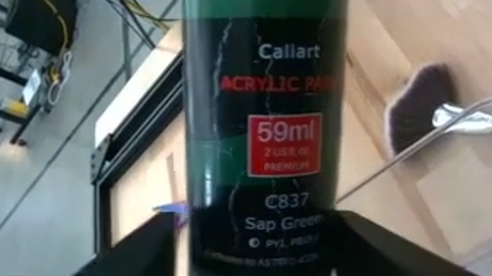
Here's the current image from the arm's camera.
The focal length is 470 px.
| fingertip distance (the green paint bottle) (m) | 0.037 |
